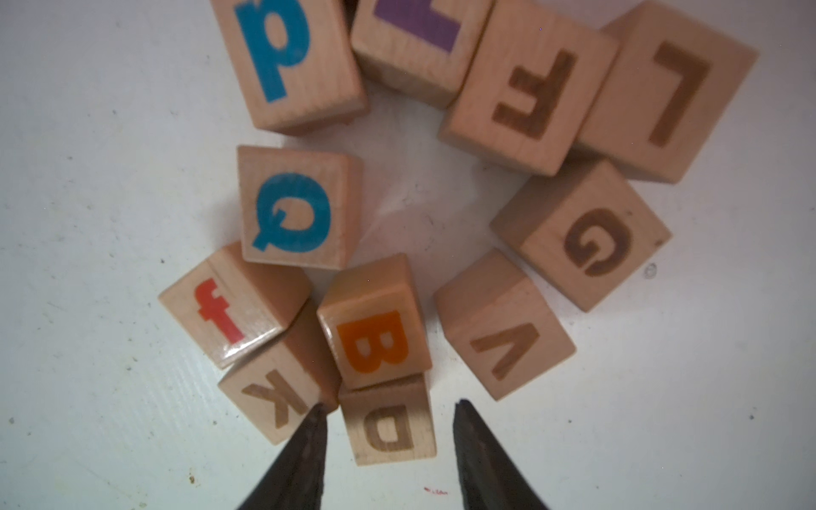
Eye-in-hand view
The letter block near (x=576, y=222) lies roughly 7.9 cm from the fingertips.
